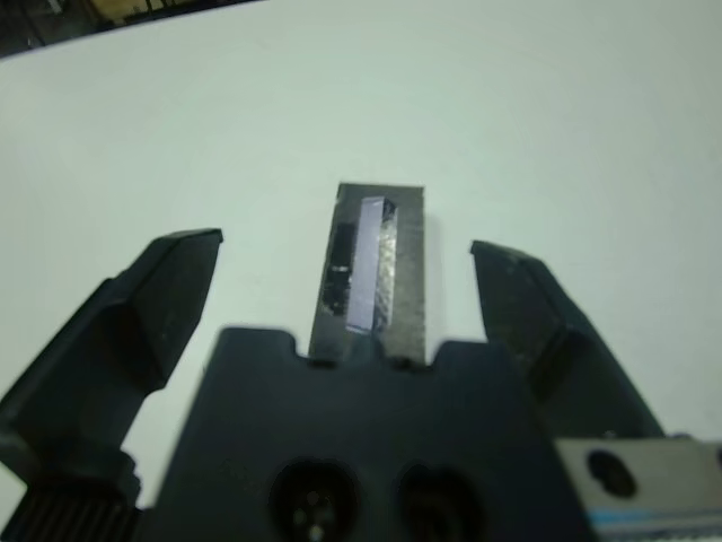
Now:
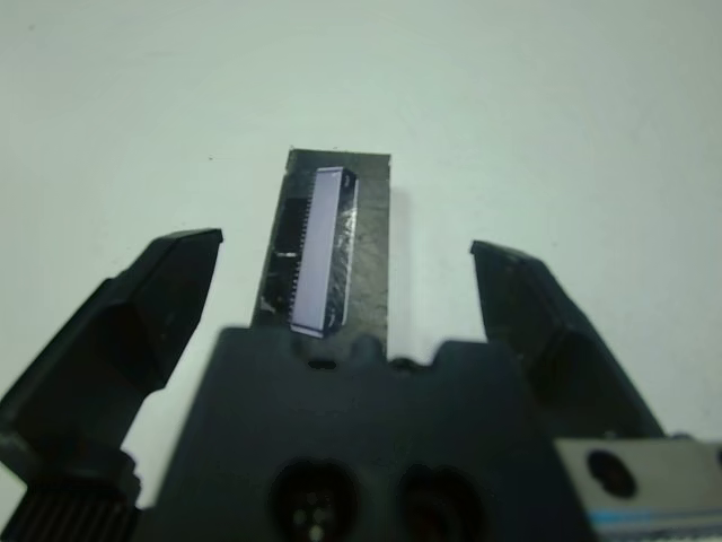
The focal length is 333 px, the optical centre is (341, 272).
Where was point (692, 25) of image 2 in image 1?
[706, 60]
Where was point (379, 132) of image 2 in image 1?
[414, 167]
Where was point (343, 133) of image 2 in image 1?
[383, 168]
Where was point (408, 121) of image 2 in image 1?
[439, 157]
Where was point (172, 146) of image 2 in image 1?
[240, 179]
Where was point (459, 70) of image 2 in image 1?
[484, 111]
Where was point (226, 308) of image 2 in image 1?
[289, 313]
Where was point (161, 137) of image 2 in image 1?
[231, 171]
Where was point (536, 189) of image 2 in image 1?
[554, 216]
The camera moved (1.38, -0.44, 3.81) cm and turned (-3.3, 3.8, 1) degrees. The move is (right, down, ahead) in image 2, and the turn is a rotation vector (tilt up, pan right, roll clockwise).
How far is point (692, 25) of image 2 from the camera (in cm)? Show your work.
Same point in image 1: (706, 60)
Lens distortion: too large to triangulate
Depth by eye ≈ 35.3 cm
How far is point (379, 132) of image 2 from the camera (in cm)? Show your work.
Same point in image 1: (414, 167)
Lens distortion: small
With the camera's turn undone = (414, 167) rotated by (3.3, -3.8, -1) degrees = (390, 146)
Disparity in y = 146 - 132 = 14 px
Pixels from centre = 146 - 272 = -126 px
Depth = (focal length · move down - pixels from centre · move ahead) / disparity = (333 · (-0.44) - (-126) · 3.81) / 14 = (-146.52 - (-480.06)) / 14 = 333.54 / 14 = 23.8 cm
